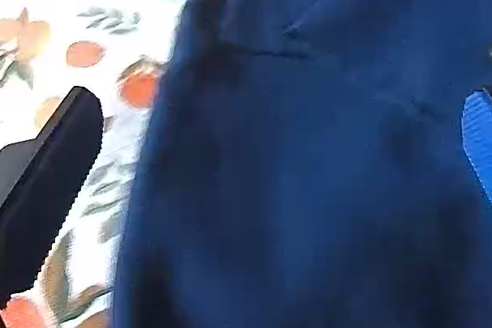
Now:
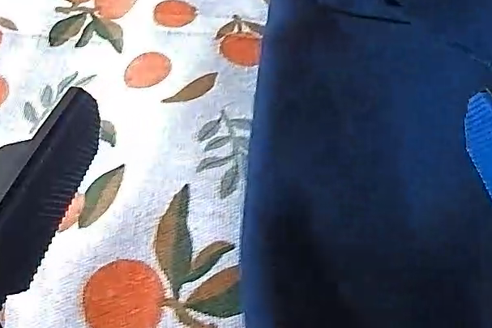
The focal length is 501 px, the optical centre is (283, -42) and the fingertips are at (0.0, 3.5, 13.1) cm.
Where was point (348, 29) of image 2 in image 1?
[248, 67]
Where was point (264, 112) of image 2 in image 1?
[148, 158]
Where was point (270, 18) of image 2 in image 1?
[172, 57]
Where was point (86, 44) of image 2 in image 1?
[4, 86]
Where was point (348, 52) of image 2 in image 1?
[245, 92]
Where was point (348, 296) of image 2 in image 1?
out of view
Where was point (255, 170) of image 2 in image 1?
[133, 217]
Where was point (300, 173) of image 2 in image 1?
[174, 221]
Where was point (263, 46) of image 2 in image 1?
[158, 88]
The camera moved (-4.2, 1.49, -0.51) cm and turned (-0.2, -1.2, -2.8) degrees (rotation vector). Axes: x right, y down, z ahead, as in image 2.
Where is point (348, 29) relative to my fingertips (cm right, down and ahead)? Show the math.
Match in image 1: (248, 67)
Lens distortion: small
Corrected for the turn = (248, 67) rotated by (0.2, 1.2, 2.8) degrees = (253, 63)
Shift in x = 253 − 348 = -95 px
Pixels from centre = 253 − 283 = -30 px
Depth = (focal length × move right − pixels from centre × move ahead) ÷ shift = (501 × (-4.2) − (-30) × (-0.51)) ÷ (-95) = (-2104.2 − 15.3) ÷ (-95) = -2119.5 ÷ (-95) = 22.3 cm
Right of the camera = (x − centre x) × depth ÷ focal length = (348 − 283) × 22.3 ÷ 501 = 2.9 cm
Down from the camera = (y − centre y) × depth ÷ focal length = (29 − (-42)) × 22.3 ÷ 501 = 3.2 cm
From the fingertips = (right, down, depth) − fingertips = (2.9, 3.2, 22.3) − (0.0, 3.5, 13.1) = (2.9, -0.3, 9.2) cm
Between the fingers? no
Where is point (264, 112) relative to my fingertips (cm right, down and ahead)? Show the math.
Match in image 1: (148, 158)
Lens distortion: too large to triangulate
Estimated depth ≈ 16.4 cm
Right of the camera ≈ -0.6 cm
Down from the camera ≈ 5.2 cm
From the fingertips = (right, down, depth) − fingertips = (-0.6, 5.2, 16.4) − (0.0, 3.5, 13.1) = (-0.6, 1.7, 3.3) cm
Between the fingers? no
